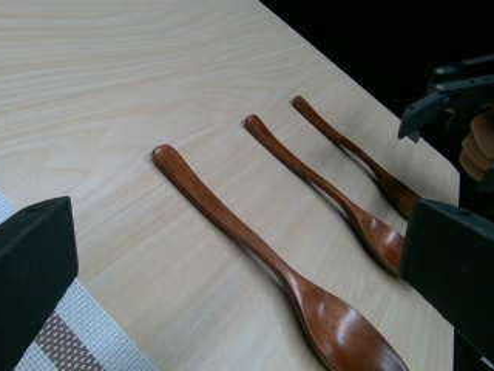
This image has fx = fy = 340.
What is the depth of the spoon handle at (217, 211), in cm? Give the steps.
Physical size ≈ 10.8 cm
Edges: (155, 148), (287, 282)
Size in pixels = √((287 − 155)² + (282 − 148)²) = 188 px
Depth = focal length × physical size / size in pixels = 340 × 10.8 / 188 = 19.5 cm
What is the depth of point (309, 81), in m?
0.41
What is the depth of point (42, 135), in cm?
17.9
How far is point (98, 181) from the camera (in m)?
0.18
